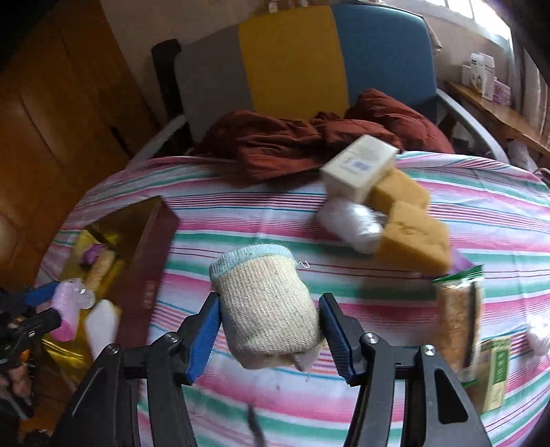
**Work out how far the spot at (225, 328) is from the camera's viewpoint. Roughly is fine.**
That's 0.11m.

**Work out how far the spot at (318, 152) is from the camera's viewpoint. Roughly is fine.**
That's 0.29m.

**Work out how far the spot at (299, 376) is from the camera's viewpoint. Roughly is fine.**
That's 0.15m.

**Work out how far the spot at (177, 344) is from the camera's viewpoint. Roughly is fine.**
That's 0.07m.

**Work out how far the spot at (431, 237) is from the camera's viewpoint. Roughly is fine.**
That's 0.15m.

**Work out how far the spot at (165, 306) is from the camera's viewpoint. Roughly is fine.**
That's 0.22m.

